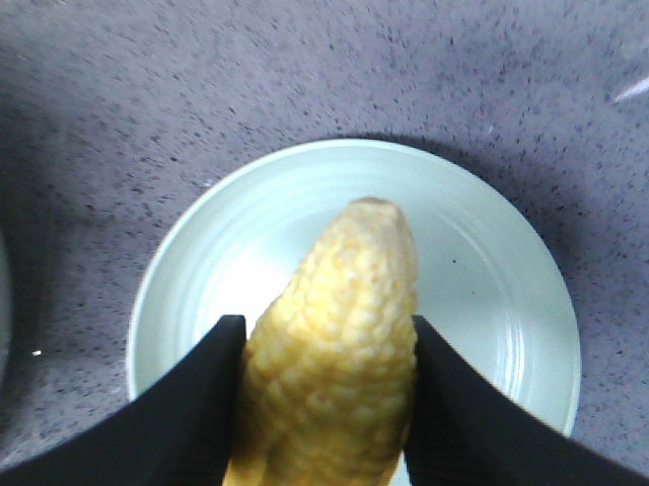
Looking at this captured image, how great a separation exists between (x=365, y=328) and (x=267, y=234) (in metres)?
0.153

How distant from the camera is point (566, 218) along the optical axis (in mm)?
249

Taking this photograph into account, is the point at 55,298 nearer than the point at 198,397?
No

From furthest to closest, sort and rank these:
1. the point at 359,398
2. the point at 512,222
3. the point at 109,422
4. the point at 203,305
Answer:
the point at 203,305 → the point at 512,222 → the point at 359,398 → the point at 109,422

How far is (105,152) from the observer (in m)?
0.264

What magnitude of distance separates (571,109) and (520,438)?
0.220 m

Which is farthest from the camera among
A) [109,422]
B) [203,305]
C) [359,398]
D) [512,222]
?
[203,305]

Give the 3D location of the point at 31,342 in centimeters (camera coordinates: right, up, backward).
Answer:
(-15.1, -5.9, -26.4)

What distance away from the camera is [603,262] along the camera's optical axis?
24.9 cm

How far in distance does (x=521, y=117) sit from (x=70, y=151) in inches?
9.03

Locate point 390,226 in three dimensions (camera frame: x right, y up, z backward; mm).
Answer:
(14, 1, -106)

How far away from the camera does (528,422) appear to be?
7.7 centimetres

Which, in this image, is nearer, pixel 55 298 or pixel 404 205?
pixel 404 205

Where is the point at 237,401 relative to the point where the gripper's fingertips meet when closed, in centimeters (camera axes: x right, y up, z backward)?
(-1.8, -0.6, 1.4)

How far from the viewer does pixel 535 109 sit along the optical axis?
25.1cm

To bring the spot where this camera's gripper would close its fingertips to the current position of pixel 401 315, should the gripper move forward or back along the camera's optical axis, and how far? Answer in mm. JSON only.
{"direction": "back", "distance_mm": 21}

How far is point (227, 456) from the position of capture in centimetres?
10.2

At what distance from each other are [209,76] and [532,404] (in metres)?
0.220

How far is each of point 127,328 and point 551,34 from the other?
0.259 metres

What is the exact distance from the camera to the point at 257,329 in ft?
0.359

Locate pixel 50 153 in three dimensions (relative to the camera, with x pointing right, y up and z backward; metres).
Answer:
(-0.143, 0.039, -0.265)

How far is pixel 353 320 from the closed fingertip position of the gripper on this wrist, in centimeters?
2.9

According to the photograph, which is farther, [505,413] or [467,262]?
[467,262]

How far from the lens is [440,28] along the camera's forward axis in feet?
0.837

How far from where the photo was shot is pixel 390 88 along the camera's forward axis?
253 millimetres

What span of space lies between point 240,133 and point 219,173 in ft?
0.077

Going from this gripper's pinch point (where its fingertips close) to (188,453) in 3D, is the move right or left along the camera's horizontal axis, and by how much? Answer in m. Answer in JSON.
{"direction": "left", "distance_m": 0.019}
